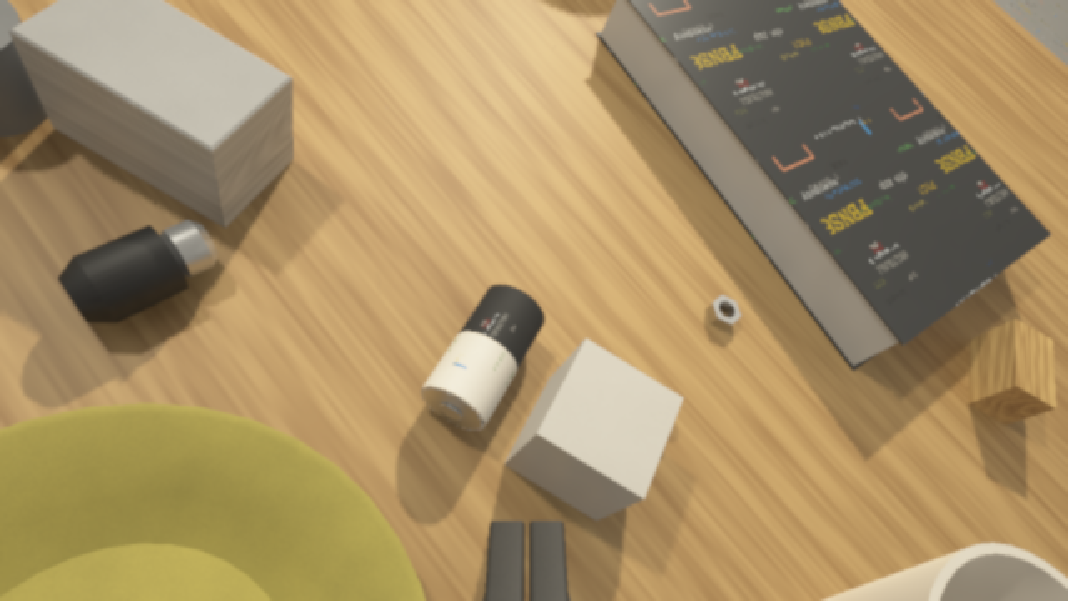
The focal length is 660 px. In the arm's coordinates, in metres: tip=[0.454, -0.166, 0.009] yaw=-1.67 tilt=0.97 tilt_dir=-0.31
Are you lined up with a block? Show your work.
Block: at (162, 99)
Where the gripper would land if lowered straight down: (448, 582)
Gap right in the image ≈ -0.112 m
Gap up in the image ≈ 0.138 m
Image right, in the arm's axes = (cos(yaw), sin(yaw)) = (cos(-1.67), sin(-1.67)) = (-0.099, -0.995)
Image up, in the arm's axes = (-sin(yaw), cos(yaw)) = (0.995, -0.099)
Move = gap right × image right + gap up × image up = -0.112 × (-0.099, -0.995) + 0.138 × (0.995, -0.099) = (0.148, 0.098) m
Target = tip + move = (0.454, -0.166) + (0.148, 0.098) = (0.602, -0.068) m
Distance to move = √(0.148² + 0.098²) = 0.178 m
Lined up (within 0.02 m)? 0.178 ≥ 0.02, so no
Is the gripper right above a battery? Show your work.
Battery: at (484, 358)
Where the gripper would land if lowered straight down: (448, 582)
Gap right in the image ≈ 0.003 m
Gap up in the image ≈ 0.070 m
Image right, in the arm's axes = (cos(yaw), sin(yaw)) = (cos(-1.67), sin(-1.67)) = (-0.099, -0.995)
Image up, in the arm's axes = (-sin(yaw), cos(yaw)) = (0.995, -0.099)
Move = gap right × image right + gap up × image up = 0.003 × (-0.099, -0.995) + 0.070 × (0.995, -0.099) = (0.069, -0.010) m
Target = tip + move = (0.454, -0.166) + (0.069, -0.010) = (0.523, -0.176) m
Distance to move = √(0.069² + (-0.010)²) = 0.070 m
Lined up (within 0.02 m)? 0.070 ≥ 0.02, so no
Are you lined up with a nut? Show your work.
Nut: at (730, 313)
Where the gripper would land if lowered straight down: (448, 582)
Gap right in the image ≈ 0.123 m
Gap up in the image ≈ 0.118 m
Image right, in the arm's axes = (cos(yaw), sin(yaw)) = (cos(-1.67), sin(-1.67)) = (-0.099, -0.995)
Image up, in the arm's axes = (-sin(yaw), cos(yaw)) = (0.995, -0.099)
Move = gap right × image right + gap up × image up = 0.123 × (-0.099, -0.995) + 0.118 × (0.995, -0.099) = (0.105, -0.134) m
Target = tip + move = (0.454, -0.166) + (0.105, -0.134) = (0.559, -0.300) m
Distance to move = √(0.105² + (-0.134)²) = 0.170 m
Lined up (within 0.02 m)? 0.170 ≥ 0.02, so no
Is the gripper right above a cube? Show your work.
Cube: at (596, 433)
Where the gripper would land if lowered straight down: (448, 582)
Gap right in the image ≈ 0.038 m
Gap up in the image ≈ 0.042 m
Image right, in the arm's axes = (cos(yaw), sin(yaw)) = (cos(-1.67), sin(-1.67)) = (-0.099, -0.995)
Image up, in the arm's axes = (-sin(yaw), cos(yaw)) = (0.995, -0.099)
Move = gap right × image right + gap up × image up = 0.038 × (-0.099, -0.995) + 0.042 × (0.995, -0.099) = (0.038, -0.042) m
Target = tip + move = (0.454, -0.166) + (0.038, -0.042) = (0.492, -0.208) m
Distance to move = √(0.038² + (-0.042)²) = 0.057 m
Lined up (within 0.02 m)? 0.057 ≥ 0.02, so no
